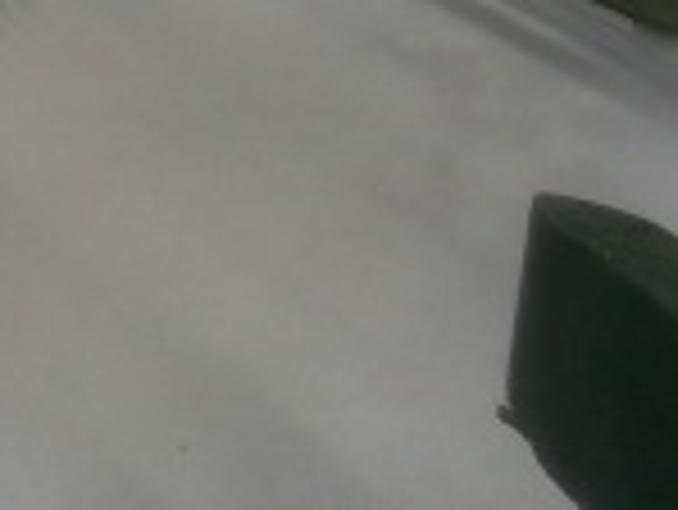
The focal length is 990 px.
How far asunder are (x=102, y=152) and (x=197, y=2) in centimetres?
5.5

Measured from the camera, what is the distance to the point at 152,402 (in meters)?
0.191

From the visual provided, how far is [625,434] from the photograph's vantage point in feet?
0.296

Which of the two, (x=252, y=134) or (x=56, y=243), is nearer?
(x=56, y=243)

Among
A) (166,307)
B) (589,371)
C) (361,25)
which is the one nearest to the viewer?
(589,371)

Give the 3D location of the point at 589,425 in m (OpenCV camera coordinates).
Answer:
(0.021, 0.015, 0.095)

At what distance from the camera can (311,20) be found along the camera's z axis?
25.3 centimetres

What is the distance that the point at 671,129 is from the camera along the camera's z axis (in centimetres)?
23.5

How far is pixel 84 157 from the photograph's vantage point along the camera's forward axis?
22.4 centimetres

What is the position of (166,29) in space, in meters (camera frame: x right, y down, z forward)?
(-0.044, -0.058, 0.249)

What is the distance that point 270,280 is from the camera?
20.8cm

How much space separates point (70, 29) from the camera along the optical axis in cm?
24.8

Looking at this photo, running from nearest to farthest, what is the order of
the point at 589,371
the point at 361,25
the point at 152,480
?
the point at 589,371
the point at 152,480
the point at 361,25

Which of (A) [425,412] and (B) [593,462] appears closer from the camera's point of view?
(B) [593,462]

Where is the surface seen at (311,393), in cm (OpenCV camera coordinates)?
(-0.6, 2.6, 19.4)

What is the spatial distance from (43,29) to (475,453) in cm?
15.0

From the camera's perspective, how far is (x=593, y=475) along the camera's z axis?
0.313 ft

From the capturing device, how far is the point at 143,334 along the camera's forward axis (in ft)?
0.653

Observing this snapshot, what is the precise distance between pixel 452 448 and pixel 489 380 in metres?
0.016

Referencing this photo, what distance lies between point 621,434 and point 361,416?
0.342 feet

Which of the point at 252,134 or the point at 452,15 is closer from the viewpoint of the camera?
the point at 252,134

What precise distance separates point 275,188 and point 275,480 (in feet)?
0.220
